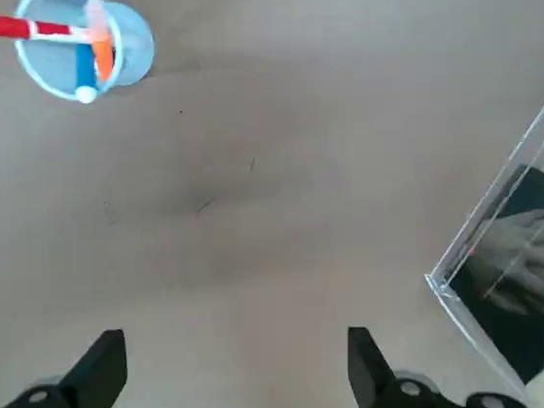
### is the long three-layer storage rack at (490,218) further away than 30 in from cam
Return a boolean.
false

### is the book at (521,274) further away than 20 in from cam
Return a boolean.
false

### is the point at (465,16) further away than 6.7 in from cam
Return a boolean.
true

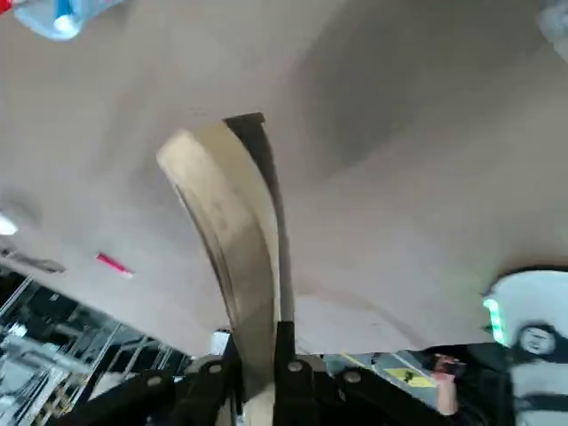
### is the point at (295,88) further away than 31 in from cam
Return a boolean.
false

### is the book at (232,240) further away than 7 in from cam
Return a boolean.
false

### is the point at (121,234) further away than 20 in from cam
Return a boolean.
true

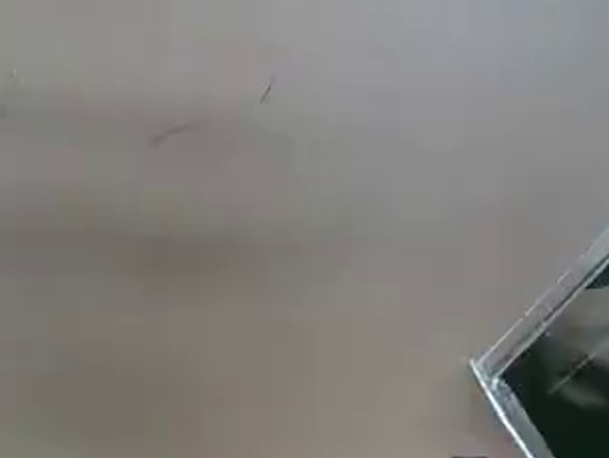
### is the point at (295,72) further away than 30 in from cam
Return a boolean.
false

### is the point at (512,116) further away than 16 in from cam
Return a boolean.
true

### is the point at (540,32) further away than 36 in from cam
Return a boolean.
false

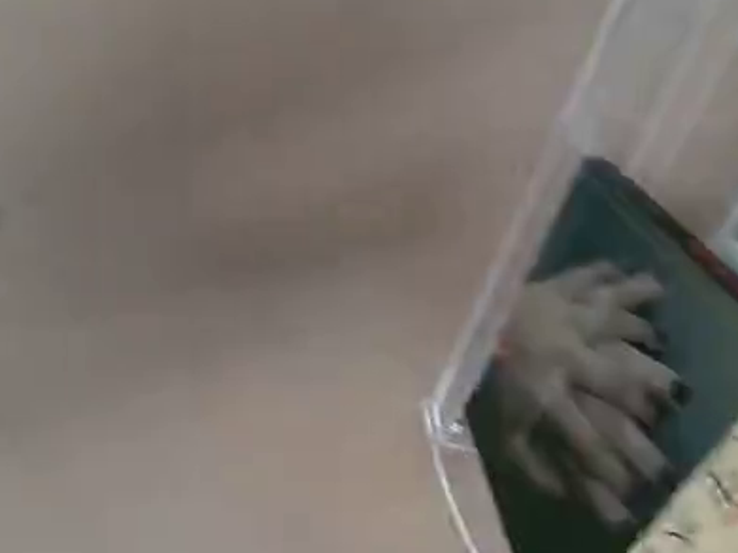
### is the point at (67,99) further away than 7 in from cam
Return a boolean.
true

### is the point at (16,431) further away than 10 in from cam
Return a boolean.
true

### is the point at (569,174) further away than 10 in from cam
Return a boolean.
true

